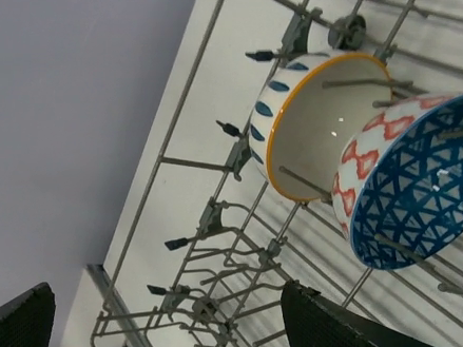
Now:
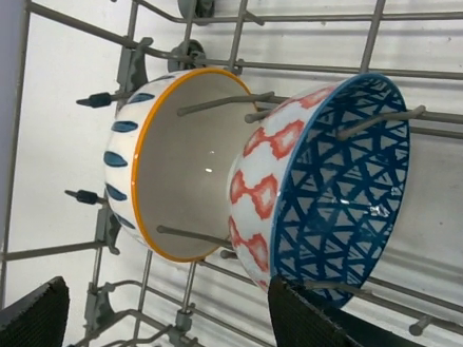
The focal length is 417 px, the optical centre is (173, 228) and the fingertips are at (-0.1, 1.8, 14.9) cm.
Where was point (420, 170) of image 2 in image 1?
out of view
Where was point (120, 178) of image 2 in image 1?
[264, 124]
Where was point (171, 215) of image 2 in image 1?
[293, 160]
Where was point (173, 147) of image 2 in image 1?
[311, 109]
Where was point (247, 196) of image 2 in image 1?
[354, 160]
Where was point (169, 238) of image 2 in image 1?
[285, 178]
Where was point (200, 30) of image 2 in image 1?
[369, 5]
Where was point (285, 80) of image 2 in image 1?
[430, 70]
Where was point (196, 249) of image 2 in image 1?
[304, 192]
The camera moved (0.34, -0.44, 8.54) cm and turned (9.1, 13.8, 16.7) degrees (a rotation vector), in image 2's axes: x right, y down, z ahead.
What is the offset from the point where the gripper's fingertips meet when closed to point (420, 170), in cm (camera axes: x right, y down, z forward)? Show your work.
Same point in image 1: out of view, so can't triangulate
Estimated depth ≈ 23.8 cm
Right of the camera ≈ 14.3 cm
Down from the camera ≈ -3.4 cm
From the fingertips = (right, down, depth) - fingertips = (14.3, -3.4, 23.8) - (-0.1, 1.8, 14.9) = (14.4, -5.2, 8.9) cm
Between the fingers? no
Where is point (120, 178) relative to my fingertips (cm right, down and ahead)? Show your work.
Same point in image 1: (264, 124)
Lens distortion: small
Corrected for the turn = (264, 124) rotated by (-9.1, -13.8, -16.7) degrees = (140, 186)
Disparity in x = 140 - 120 = 20 px
Pixels from centre = 140 - 173 = -33 px
Depth = (focal length * move right - pixels from centre * move ahead) / disparity = (417 * 0.34 - (-33) * 8.54) / 20 = (141.78 - (-281.82)) / 20 = 423.6 / 20 = 21.2 cm
Right of the camera = (x - centre x) * depth / focal length = (120 - 173) * 21.2 / 417 = -2.7 cm
Down from the camera = (y - centre y) * depth / focal length = (178 - 228) * 21.2 / 417 = -2.5 cm
From the fingertips = (right, down, depth) - fingertips = (-2.7, -2.5, 21.2) - (-0.1, 1.8, 14.9) = (-2.6, -4.3, 6.3) cm
Between the fingers? no
